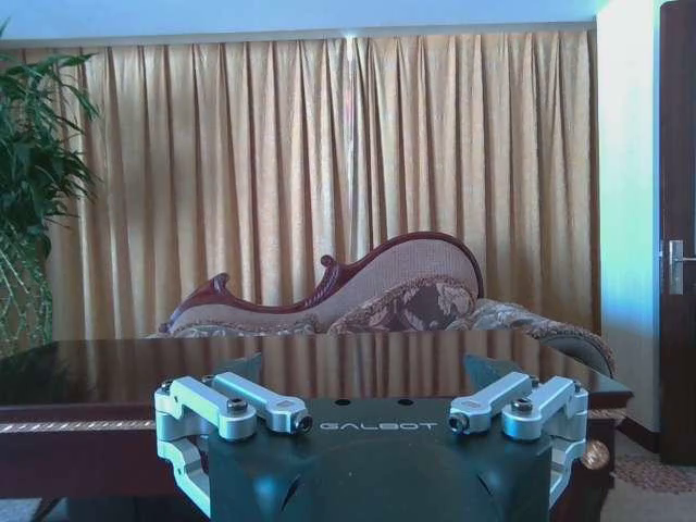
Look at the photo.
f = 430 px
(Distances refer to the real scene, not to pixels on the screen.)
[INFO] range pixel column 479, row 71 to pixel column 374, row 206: 111 centimetres
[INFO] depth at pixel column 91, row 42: 264 centimetres
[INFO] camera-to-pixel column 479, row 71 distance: 276 centimetres
